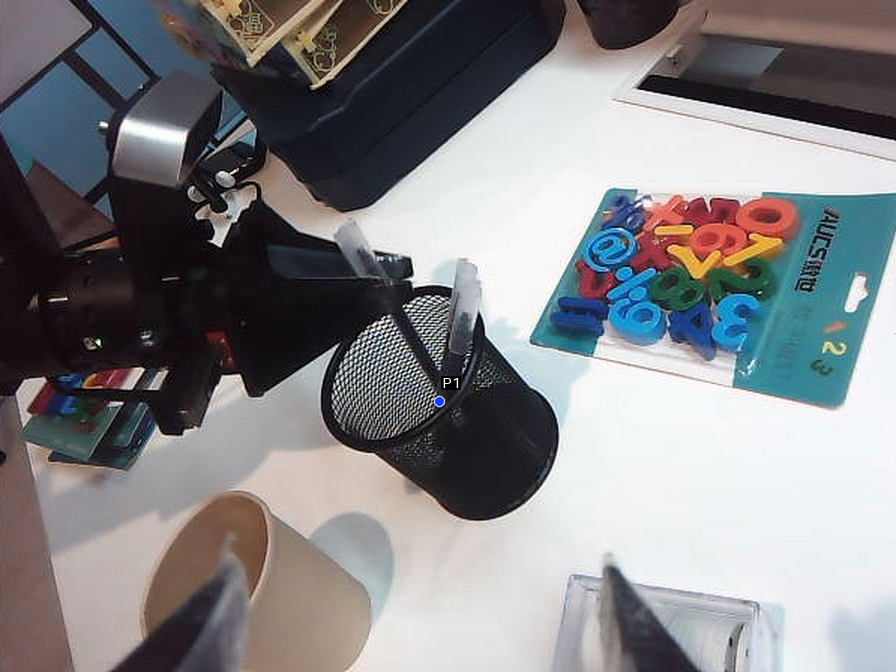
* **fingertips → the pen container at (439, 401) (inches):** 8.9
